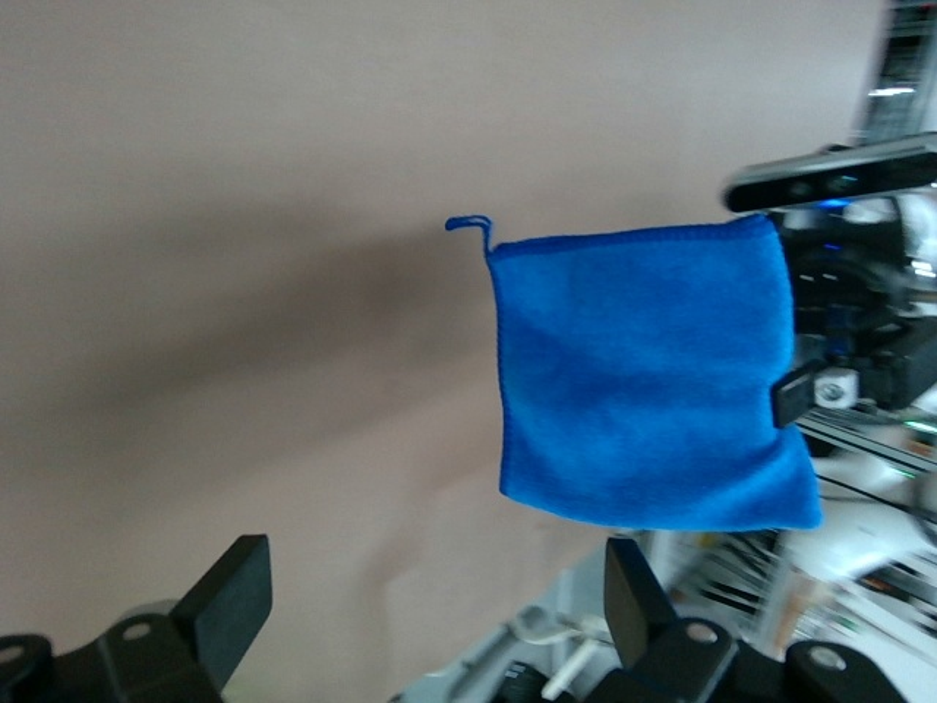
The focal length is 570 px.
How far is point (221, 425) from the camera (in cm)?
52.3
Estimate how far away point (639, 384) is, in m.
0.297
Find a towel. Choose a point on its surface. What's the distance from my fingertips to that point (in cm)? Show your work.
Where the fingertips would meet: pixel (437, 572), depth ~ 16.4 cm
Towel: pixel (646, 340), depth ~ 29.3 cm
Forward = object depth - fingertip depth = 29.3 - 16.4 = 12.9 cm
Right of the fingertips ~ 10.0 cm
Down from the fingertips ~ -7.1 cm
Total distance = sqrt(forward**2 + right**2 + down**2) = sqrt(12.9**2 + 10.0**2 + (-7.1)**2) = 17.8 cm
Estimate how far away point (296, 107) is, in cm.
48.3
